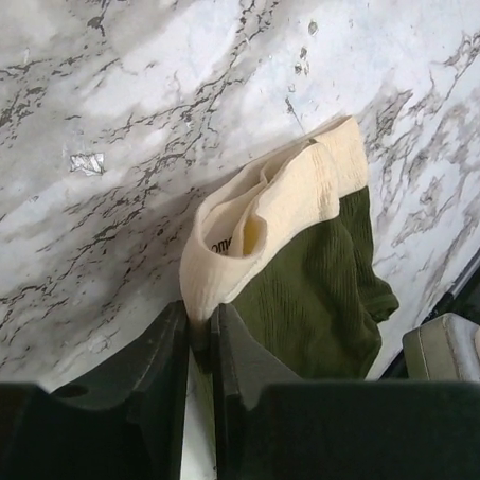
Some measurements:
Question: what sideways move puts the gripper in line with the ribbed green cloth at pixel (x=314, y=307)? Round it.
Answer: Seen from the wrist camera, the ribbed green cloth at pixel (x=314, y=307) is offset from the fingertips by 0.06 metres right.

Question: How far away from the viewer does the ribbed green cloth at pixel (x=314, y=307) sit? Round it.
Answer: By my estimate, the ribbed green cloth at pixel (x=314, y=307) is 0.22 metres from the camera.

